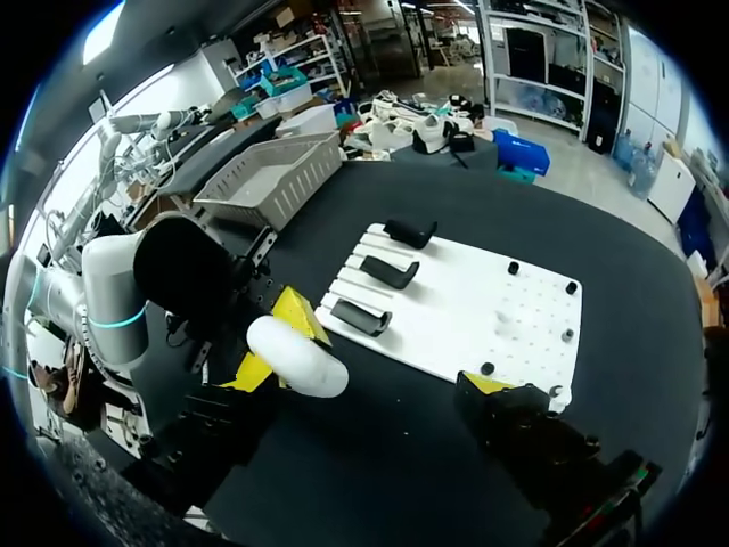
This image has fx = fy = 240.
What's farther from the viewpoint: the spot at pixel (260, 267) or the spot at pixel (333, 302)? Reply in plain English.
Checking the spot at pixel (260, 267) against the spot at pixel (333, 302), the farther from the camera turns out to be the spot at pixel (333, 302).
Who's farther from the camera here, the spot at pixel (452, 204) or the spot at pixel (234, 285)? Reply in plain English.
Given the spot at pixel (452, 204) and the spot at pixel (234, 285), the farther one from the lens is the spot at pixel (452, 204).
camera to the spot at pixel (410, 139) distance pls
No need to be exact. Reply in plain English.
The spot at pixel (410, 139) lies at roughly 744 millimeters from the camera.
Distance of the spot at pixel (270, 439) from the lens? No need to be exact. Reply in plain English.
The spot at pixel (270, 439) appears at a camera distance of 218 millimeters.
Tell me how far into the scene the spot at pixel (492, 251) sits, measured from the camera. No need to be exact. Reply in plain English.
Along the camera's viewing axis, the spot at pixel (492, 251) is 274 millimeters out.
For the log: distance between the spot at pixel (333, 302) and the spot at pixel (270, 439)? No need to be exact. Reply in plain English.
distance from the spot at pixel (333, 302) to the spot at pixel (270, 439) is roughly 183 millimeters
Determine the distance from the spot at pixel (260, 267) to the spot at pixel (410, 139). No need to be exact. Reply in plain English.
Measured in 3D, the distance from the spot at pixel (260, 267) to the spot at pixel (410, 139) is 801 millimeters.
